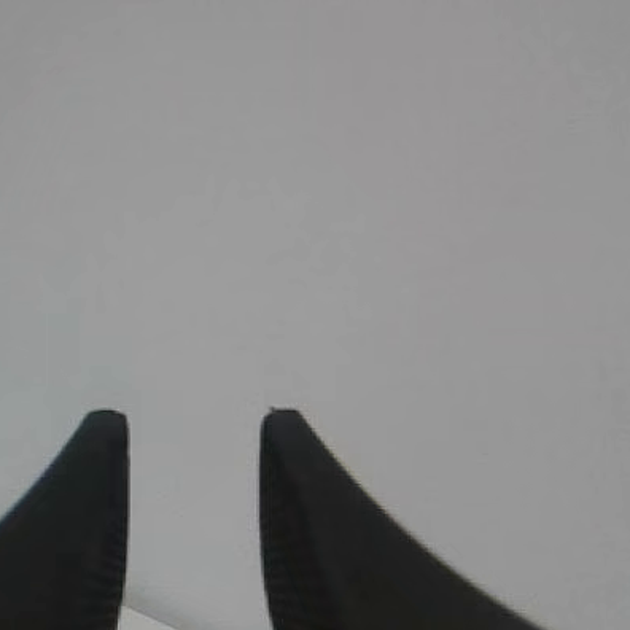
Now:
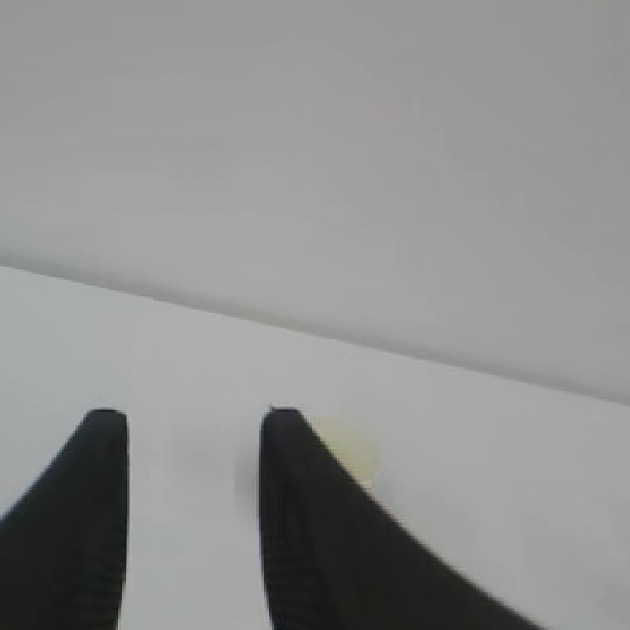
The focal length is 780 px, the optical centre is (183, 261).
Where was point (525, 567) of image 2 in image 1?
out of view
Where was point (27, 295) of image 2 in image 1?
out of view
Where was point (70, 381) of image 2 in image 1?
out of view
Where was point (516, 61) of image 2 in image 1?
[520, 431]
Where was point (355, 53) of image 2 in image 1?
[362, 391]
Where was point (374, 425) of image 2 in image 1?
out of view
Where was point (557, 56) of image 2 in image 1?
[561, 435]
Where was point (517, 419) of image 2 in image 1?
out of view
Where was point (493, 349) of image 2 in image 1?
out of view
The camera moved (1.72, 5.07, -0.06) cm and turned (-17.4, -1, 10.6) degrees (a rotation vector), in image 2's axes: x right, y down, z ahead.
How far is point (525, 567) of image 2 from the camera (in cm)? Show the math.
Match in image 1: out of view, so can't triangulate
Depth ≈ 63.0 cm
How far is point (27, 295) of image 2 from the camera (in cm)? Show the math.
Match in image 1: out of view, so can't triangulate
Depth ≈ 77.7 cm
